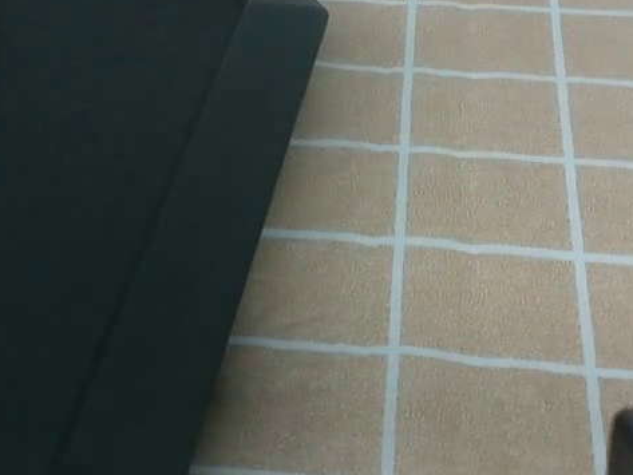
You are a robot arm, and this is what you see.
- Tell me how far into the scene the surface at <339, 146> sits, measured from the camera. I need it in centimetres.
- 38.5cm
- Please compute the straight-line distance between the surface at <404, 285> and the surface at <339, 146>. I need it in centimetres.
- 6.4cm
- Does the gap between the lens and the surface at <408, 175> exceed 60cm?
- no
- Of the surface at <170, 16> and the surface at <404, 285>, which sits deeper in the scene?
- the surface at <170, 16>
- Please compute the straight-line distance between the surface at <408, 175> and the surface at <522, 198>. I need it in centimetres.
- 3.5cm
